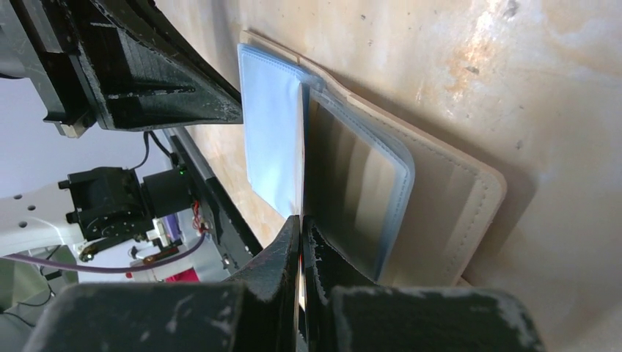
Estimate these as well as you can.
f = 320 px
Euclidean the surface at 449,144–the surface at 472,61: 23 mm
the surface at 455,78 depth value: 84 mm
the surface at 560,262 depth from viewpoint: 75 mm
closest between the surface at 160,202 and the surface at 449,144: the surface at 449,144
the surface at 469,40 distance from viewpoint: 78 mm
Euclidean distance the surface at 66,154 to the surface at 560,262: 803 mm
